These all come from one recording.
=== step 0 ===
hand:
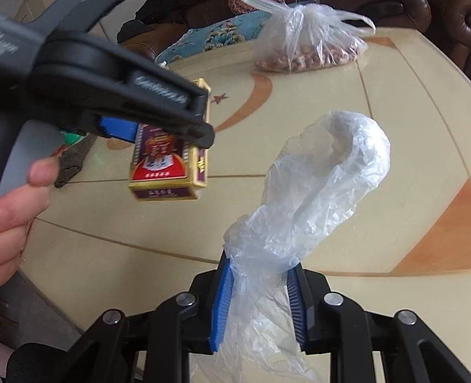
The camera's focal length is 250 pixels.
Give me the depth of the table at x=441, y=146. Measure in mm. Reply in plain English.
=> The camera is separated from the table at x=441, y=146 by 191 millimeters.
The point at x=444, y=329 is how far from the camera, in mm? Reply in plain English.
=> The point at x=444, y=329 lies at roughly 101 millimeters from the camera.
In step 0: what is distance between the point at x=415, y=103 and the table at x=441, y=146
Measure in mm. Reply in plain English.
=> The straight-line distance between the point at x=415, y=103 and the table at x=441, y=146 is 89 millimeters.
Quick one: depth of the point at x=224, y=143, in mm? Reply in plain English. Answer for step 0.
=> Relative to the camera, the point at x=224, y=143 sits at a depth of 315 millimeters.
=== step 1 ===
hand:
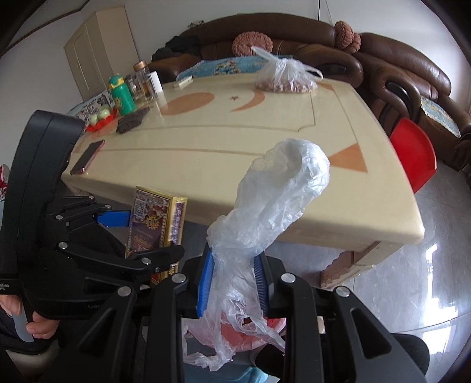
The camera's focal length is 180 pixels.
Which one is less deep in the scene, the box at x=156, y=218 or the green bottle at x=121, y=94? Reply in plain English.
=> Between the box at x=156, y=218 and the green bottle at x=121, y=94, the one more in the foreground is the box.
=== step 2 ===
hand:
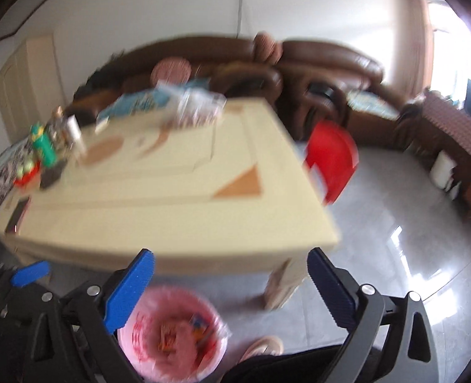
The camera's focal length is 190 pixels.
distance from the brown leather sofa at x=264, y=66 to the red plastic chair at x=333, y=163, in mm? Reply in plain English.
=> A string stretched from the brown leather sofa at x=264, y=66 to the red plastic chair at x=333, y=163 would measure 982 millimeters.
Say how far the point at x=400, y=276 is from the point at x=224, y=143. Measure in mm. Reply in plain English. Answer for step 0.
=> distance from the point at x=400, y=276 to the point at x=224, y=143 is roughly 253 millimeters
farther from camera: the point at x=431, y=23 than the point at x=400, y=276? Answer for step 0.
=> yes
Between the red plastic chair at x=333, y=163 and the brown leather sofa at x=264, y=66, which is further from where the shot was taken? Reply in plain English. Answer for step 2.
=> Seen from the camera, of the brown leather sofa at x=264, y=66 and the red plastic chair at x=333, y=163 the further one is the brown leather sofa.
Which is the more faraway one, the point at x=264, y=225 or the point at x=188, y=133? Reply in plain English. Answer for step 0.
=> Seen from the camera, of the point at x=264, y=225 and the point at x=188, y=133 the further one is the point at x=188, y=133.
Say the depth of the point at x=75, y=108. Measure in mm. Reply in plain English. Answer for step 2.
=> The point at x=75, y=108 sits 1063 millimeters from the camera.
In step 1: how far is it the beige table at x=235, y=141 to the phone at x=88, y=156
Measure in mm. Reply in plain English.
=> The segment joining the beige table at x=235, y=141 and the phone at x=88, y=156 has a length of 481 millimeters.
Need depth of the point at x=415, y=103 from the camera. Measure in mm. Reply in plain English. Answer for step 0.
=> The depth at the point at x=415, y=103 is 245 millimeters.
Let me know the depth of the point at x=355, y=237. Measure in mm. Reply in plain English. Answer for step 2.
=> As far as I can tell, the point at x=355, y=237 is 783 millimeters from the camera.
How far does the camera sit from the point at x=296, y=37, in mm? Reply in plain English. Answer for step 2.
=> The distance from the camera to the point at x=296, y=37 comes out to 1460 millimeters.
